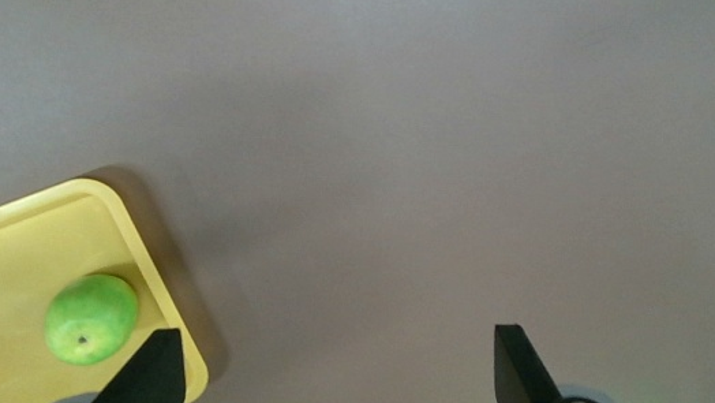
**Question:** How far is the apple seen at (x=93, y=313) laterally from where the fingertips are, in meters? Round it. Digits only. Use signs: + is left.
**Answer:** 0.24

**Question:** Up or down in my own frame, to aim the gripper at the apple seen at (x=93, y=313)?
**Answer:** down

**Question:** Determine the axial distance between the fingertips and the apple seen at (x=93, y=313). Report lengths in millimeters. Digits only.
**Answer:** 303

